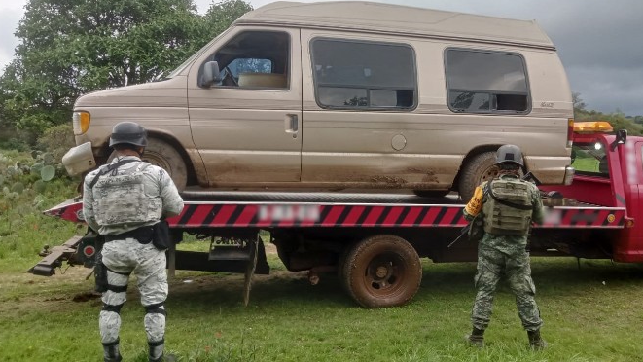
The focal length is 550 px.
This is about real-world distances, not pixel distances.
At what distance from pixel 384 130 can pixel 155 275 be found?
2523 mm

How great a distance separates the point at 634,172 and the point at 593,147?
585 millimetres

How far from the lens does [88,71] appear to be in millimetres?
16388

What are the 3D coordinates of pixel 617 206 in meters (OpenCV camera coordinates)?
(3.25, 0.28, 6.00)

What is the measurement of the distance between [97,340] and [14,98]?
634 inches

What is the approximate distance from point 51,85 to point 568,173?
16499mm

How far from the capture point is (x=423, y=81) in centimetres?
534

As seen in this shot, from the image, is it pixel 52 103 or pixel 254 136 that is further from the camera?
pixel 52 103

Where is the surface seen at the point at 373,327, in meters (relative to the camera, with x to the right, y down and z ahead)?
(0.44, 1.24, 4.64)

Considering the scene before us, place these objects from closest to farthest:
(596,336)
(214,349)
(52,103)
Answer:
(214,349) → (596,336) → (52,103)

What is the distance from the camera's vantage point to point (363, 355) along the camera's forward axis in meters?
3.98

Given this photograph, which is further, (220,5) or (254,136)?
(220,5)

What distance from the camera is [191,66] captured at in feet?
16.3

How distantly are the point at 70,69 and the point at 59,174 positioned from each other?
20.7 feet

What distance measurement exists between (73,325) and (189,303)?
1.12 metres

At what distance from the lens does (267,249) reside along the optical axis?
8246mm

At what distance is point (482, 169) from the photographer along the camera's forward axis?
5.41m

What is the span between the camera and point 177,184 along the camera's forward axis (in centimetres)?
486

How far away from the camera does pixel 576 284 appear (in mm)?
6425

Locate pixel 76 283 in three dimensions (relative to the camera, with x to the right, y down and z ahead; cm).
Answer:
(-278, 116, 627)

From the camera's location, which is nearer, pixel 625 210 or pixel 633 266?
pixel 625 210

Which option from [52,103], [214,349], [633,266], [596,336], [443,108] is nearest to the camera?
[214,349]

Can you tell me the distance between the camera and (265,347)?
4093mm
